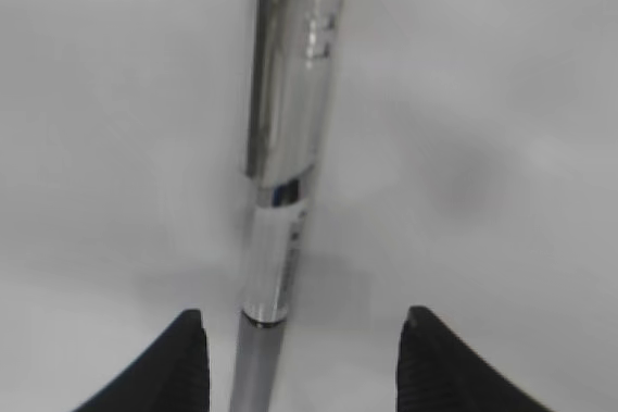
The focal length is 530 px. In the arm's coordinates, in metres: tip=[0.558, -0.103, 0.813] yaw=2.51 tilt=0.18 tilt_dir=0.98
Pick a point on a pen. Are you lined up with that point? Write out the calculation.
Pen: pixel (277, 221)
Spot straight below the gripper: (299, 276)
Offset right in the image ≈ -0.005 m
Offset up in the image ≈ 0.016 m
Image right, in the arm's axes = (cos(yaw), sin(yaw)) = (cos(2.51), sin(2.51)) = (-0.807, 0.590)
Image up, in the arm's axes = (-sin(yaw), cos(yaw)) = (-0.590, -0.807)
Move = offset right × image right + offset up × image up = -0.005 × (-0.807, 0.590) + 0.016 × (-0.590, -0.807) = (-0.005, -0.016) m
New position = tip + move = (0.558, -0.103) + (-0.005, -0.016) = (0.553, -0.119) m
Distance to move = √((-0.005)² + (-0.016)²) = 0.017 m
Lined up (within 0.02 m)? 0.017 < 0.02, so yes
